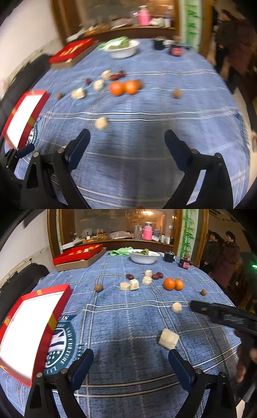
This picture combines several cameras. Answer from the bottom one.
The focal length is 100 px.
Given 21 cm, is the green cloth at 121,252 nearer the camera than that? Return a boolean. false
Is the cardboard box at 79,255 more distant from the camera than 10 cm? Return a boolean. true
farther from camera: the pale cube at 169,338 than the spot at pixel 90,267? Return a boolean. false
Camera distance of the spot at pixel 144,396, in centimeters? 10.3
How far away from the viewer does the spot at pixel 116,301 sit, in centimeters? 21.7
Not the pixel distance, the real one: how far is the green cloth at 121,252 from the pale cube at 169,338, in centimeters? 57.8
